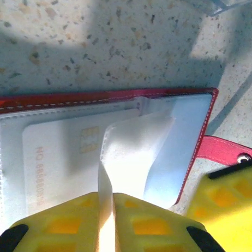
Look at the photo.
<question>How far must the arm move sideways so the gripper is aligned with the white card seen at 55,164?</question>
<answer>The left/right gap between the gripper fingers and the white card seen at 55,164 measures 2.1 cm left.</answer>
